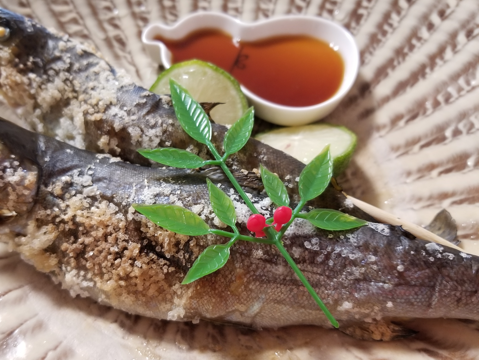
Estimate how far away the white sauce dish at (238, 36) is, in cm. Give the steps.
Opposite edges: (146, 49), (359, 57)
True size ≈ 11.0 cm
Size in pixels = √((359 - 146)² + (57 - 49)²) = 213 px
Focal length ≈ 420 px
Depth = focal length · true size / size in pixels = 420 · 11.0 / 213 = 21.7 cm
